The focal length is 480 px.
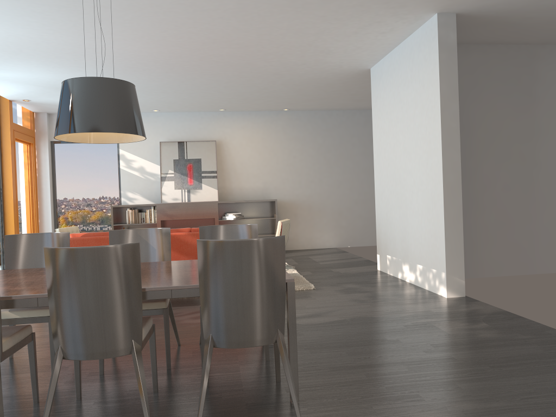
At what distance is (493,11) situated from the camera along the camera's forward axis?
17.5ft

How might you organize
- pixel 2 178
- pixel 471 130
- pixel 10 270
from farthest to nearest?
1. pixel 2 178
2. pixel 471 130
3. pixel 10 270

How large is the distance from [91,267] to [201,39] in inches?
166

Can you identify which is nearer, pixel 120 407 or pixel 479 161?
pixel 120 407

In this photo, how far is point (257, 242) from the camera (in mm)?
2467

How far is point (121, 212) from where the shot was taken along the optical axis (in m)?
10.2

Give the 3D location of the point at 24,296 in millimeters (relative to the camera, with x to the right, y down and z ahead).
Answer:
(-1329, 484, 2521)

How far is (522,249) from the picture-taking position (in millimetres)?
6583

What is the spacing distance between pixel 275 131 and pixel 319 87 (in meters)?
2.38

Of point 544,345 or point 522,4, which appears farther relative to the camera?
point 522,4

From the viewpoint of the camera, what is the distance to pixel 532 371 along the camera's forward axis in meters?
3.08

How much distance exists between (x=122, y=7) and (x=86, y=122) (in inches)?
98.9

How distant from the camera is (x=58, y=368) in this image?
2446mm

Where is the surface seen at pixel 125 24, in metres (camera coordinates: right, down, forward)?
(-1.68, -1.98, 5.30)

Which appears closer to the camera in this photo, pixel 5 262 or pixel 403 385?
pixel 403 385

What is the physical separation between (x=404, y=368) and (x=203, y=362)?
143cm

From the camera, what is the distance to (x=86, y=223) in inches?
408

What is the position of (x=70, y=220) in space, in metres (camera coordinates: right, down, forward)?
(-4.44, 0.34, 10.32)

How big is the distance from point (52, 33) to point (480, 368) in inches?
215

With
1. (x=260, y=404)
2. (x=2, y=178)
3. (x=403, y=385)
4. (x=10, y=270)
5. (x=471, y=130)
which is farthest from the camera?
(x=2, y=178)

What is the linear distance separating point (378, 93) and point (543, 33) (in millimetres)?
2218

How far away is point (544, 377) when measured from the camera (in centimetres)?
297

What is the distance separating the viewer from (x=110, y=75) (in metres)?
7.36
